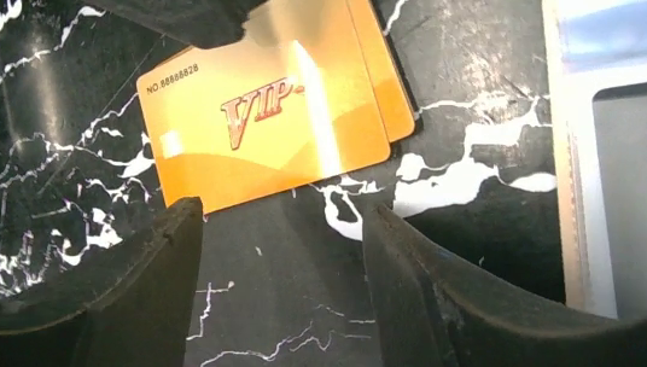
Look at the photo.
What's the range from the camera to the surface at (5, 280)?
1: 24.7 centimetres
2: 46.9 centimetres
Answer: 1
Tell which is farther away: the surface at (77, 185) or the surface at (464, 108).
1: the surface at (464, 108)
2: the surface at (77, 185)
Answer: 2
Tell me the distance from the viewpoint to the surface at (599, 123).
1: 26.1 centimetres
2: 12.3 centimetres
3: 55.1 centimetres
Answer: 2
Which object has the greater depth, the surface at (583, 33) or the surface at (464, 207)?
1: the surface at (464, 207)
2: the surface at (583, 33)
Answer: 1
Camera-to-surface at (590, 56) range?
1: 12.0 centimetres
2: 3.6 centimetres
3: 6.6 centimetres
4: 22.1 centimetres
Answer: 1
Estimate, in the real 3D scene, the distance from the surface at (5, 280) to the surface at (464, 207).
1: 22.3 centimetres
2: 43.3 centimetres
Answer: 1
